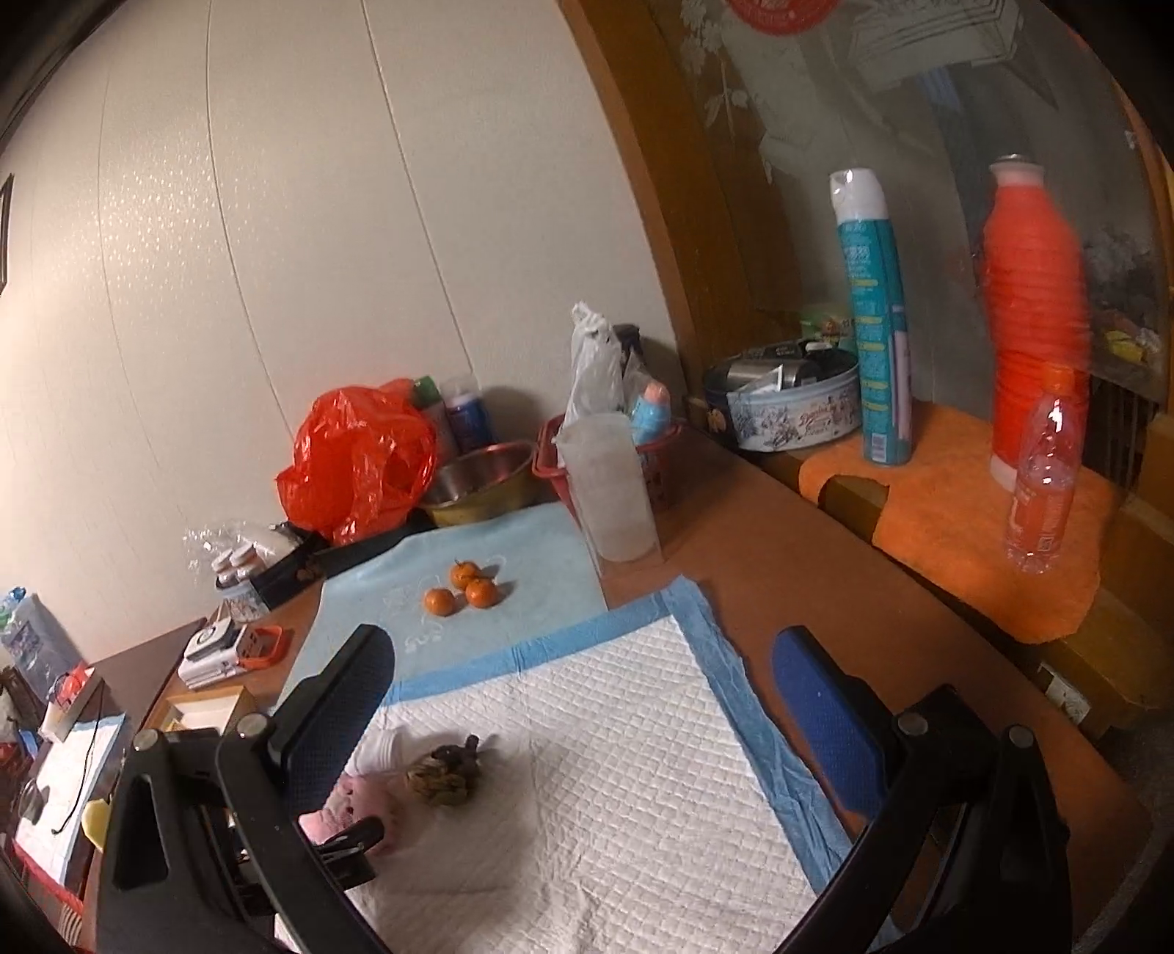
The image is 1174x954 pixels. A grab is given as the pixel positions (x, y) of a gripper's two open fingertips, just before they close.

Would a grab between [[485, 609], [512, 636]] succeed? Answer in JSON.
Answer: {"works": false, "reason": "misses"}

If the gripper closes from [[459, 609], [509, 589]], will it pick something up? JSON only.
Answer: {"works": true}

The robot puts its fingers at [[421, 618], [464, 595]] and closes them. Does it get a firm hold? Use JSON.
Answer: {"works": true}

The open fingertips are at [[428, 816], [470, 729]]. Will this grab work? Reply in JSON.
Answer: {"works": true}

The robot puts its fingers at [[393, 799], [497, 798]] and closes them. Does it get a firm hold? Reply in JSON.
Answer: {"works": false, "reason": "blocked"}

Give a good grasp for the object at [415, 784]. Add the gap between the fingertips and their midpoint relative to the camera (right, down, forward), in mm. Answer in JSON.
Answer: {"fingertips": [[410, 807], [491, 733]], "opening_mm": 90, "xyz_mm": [-99, 206, 283]}

